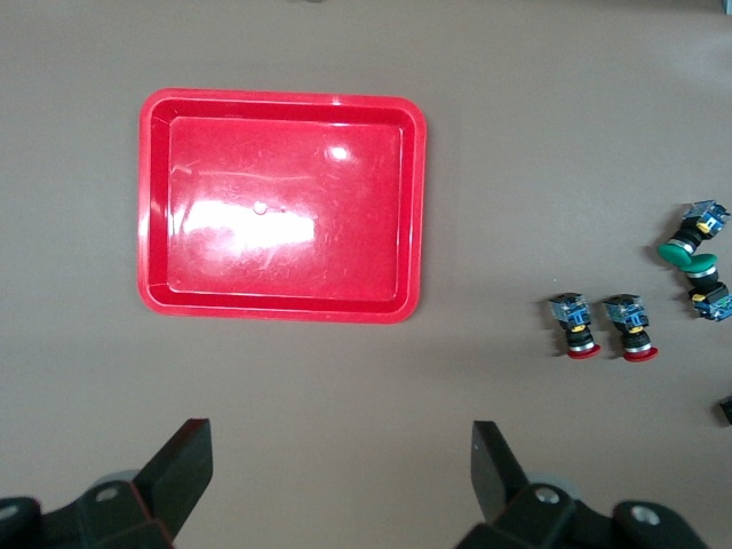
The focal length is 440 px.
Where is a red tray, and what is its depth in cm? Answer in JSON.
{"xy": [280, 206], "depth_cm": 54.4}
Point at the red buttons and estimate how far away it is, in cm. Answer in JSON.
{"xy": [571, 326], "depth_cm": 52.6}
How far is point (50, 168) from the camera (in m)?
0.539
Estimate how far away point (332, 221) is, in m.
0.546
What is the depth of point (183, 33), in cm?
53.2
